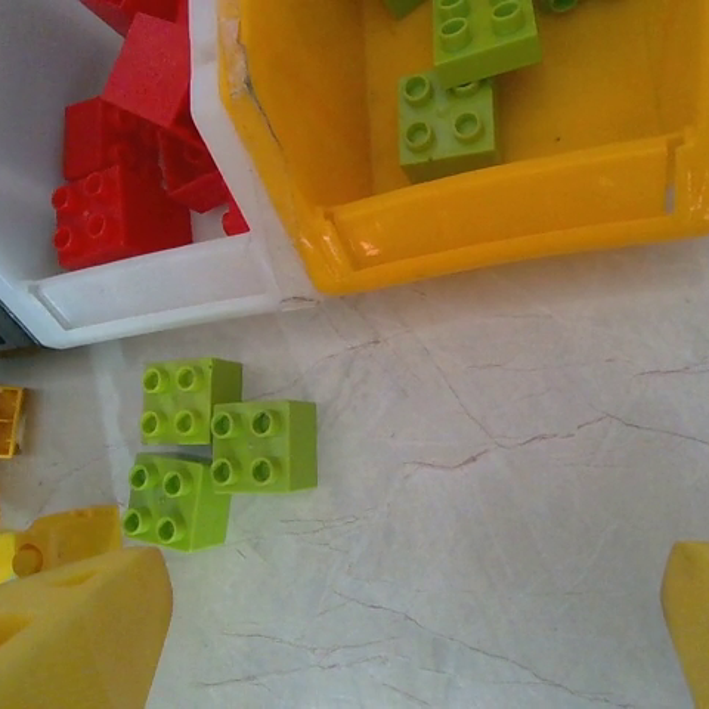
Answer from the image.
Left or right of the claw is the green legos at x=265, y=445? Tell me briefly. Left, that's it.
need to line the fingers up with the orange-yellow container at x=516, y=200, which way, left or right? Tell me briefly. Right, I think.
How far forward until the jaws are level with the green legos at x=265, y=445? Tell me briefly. Estimated 0.097 m.
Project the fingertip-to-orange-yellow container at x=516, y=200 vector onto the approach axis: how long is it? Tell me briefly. It's 0.090 m.
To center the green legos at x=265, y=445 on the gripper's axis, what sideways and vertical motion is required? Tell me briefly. It's 0.050 m to the left and 0.042 m down.
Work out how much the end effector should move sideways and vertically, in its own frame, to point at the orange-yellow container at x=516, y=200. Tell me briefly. You'd move 0.028 m to the right and 0.041 m up.
